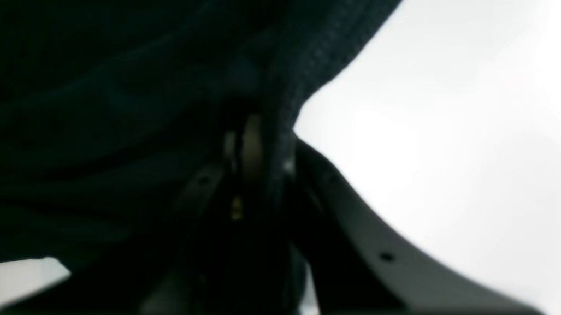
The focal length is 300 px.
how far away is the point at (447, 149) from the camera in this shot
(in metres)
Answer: 0.187 metres
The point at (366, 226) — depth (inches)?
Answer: 2.6 inches
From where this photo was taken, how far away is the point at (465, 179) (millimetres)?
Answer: 188 millimetres
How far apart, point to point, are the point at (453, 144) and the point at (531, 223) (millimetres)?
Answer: 64 millimetres
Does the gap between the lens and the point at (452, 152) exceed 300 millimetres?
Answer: no
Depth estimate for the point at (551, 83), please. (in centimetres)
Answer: 16.8 centimetres
